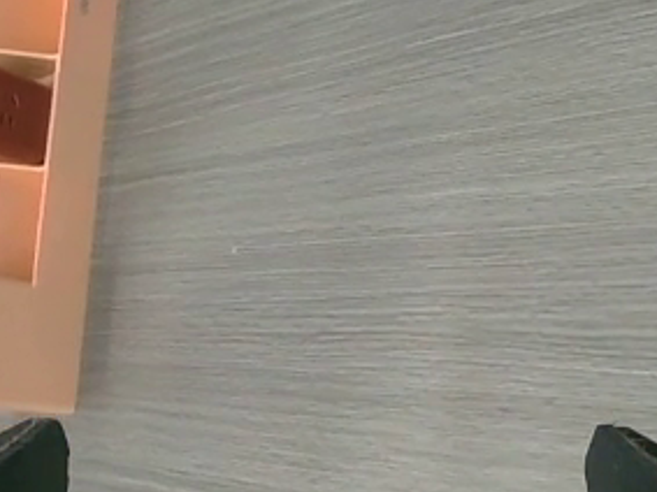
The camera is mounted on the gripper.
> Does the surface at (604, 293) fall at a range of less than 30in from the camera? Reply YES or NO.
YES
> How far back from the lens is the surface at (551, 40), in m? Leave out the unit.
0.434
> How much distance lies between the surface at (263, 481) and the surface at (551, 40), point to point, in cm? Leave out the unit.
27.0
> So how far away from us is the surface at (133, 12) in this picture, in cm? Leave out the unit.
66.2
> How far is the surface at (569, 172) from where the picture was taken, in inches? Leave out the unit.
16.2
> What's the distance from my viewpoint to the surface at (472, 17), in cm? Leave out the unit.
46.6
